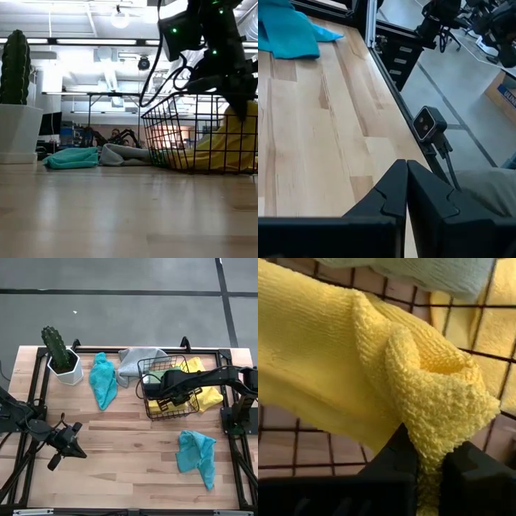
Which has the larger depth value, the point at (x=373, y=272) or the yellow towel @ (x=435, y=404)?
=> the point at (x=373, y=272)
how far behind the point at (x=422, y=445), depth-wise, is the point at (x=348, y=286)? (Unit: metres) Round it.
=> 0.10 m
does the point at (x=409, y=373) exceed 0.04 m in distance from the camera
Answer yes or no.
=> yes
